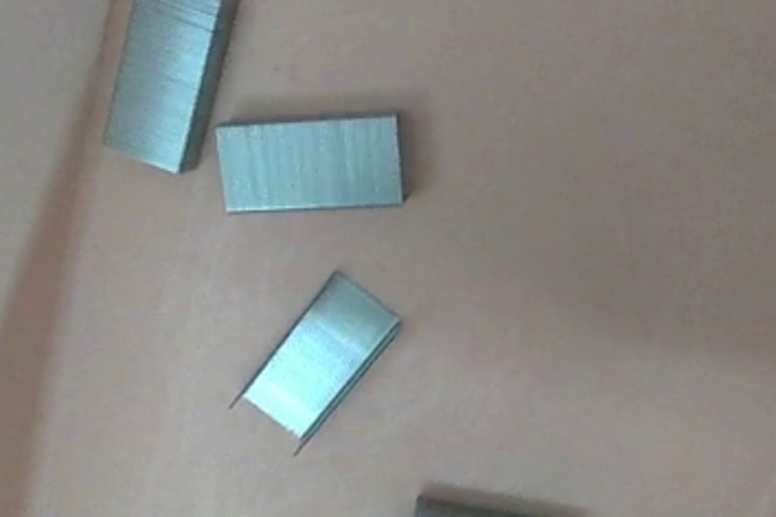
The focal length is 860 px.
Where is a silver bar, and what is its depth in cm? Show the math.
Location: (178, 29)
Opposite edges: (122, 61), (216, 84)
Size in pixels = √((216 − 122)² + (84 − 61)²) = 97 px
Actual size ≈ 1.4 cm
Distance from the camera = focal length × actual size / size in pixels = 860 × 1.4 / 97 = 12.4 cm
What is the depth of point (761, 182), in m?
0.116
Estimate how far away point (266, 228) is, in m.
0.127
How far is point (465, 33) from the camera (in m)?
0.115
